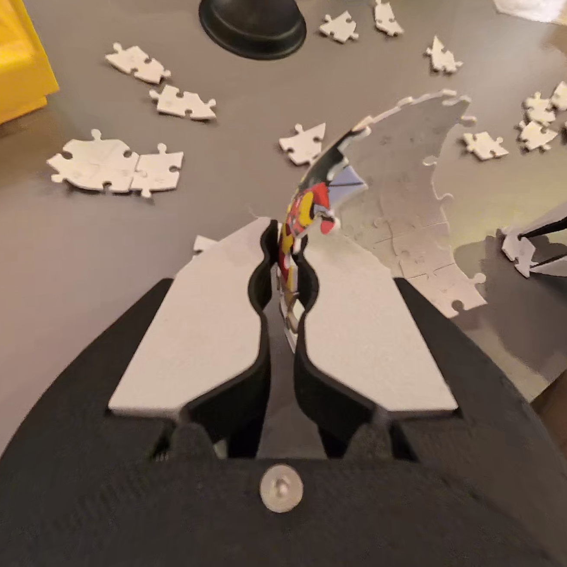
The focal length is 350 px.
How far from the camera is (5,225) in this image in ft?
0.632

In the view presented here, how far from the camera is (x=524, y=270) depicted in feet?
0.827

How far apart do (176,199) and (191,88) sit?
9.5cm

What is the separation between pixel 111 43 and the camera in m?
0.239

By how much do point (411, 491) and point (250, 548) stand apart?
0.075 feet

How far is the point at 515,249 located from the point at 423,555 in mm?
264

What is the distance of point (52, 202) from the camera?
0.201 m

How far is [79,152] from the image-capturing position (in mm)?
206

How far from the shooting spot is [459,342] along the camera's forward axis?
0.078 meters

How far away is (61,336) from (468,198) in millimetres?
287

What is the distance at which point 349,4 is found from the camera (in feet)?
0.994

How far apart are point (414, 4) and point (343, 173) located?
1.177 ft

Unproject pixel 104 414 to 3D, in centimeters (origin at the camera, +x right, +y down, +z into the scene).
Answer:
(-3.2, 2.3, 6.5)

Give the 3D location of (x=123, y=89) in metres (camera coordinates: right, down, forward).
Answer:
(-0.113, -0.138, 0.230)

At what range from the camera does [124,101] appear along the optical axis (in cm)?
22.8

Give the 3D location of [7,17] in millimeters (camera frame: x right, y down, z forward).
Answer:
(-144, -140, 165)

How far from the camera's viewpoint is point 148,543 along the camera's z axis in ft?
0.157

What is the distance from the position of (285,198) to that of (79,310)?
0.459ft
